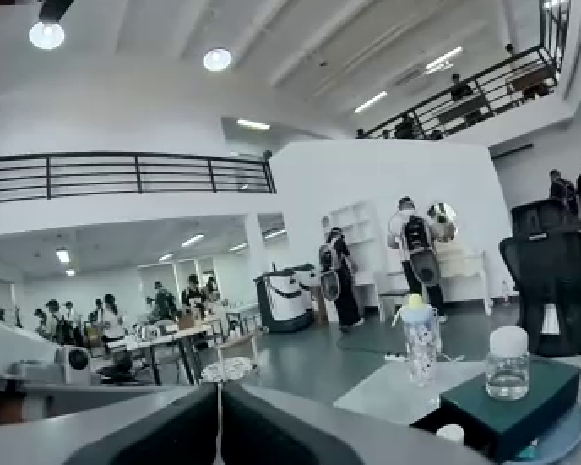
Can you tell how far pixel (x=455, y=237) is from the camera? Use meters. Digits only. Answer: 3.654
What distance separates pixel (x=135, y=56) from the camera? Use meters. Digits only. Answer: 4.322
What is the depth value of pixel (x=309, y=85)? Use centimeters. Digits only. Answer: 725.4
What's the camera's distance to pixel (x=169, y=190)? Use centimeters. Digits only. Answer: 425.7
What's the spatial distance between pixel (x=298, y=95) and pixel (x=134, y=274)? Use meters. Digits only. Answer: 7.239
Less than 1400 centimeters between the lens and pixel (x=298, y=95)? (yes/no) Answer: yes
